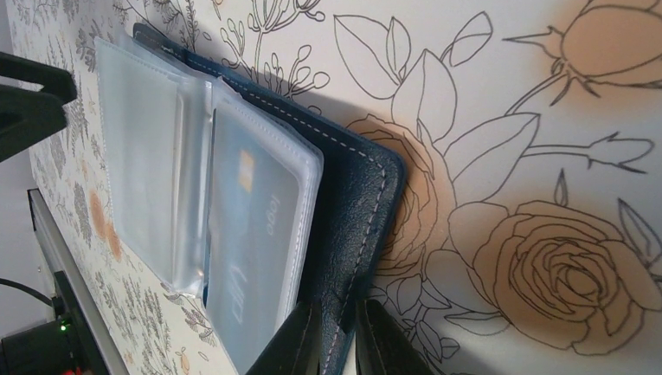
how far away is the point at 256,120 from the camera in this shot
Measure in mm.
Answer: 102 millimeters
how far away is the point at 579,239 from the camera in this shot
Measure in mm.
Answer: 60 millimeters
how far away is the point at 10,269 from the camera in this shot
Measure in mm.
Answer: 631 millimeters
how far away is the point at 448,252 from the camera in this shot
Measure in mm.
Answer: 77 millimeters
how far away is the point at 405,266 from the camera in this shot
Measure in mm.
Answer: 86 millimeters
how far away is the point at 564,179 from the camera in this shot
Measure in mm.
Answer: 60 millimeters
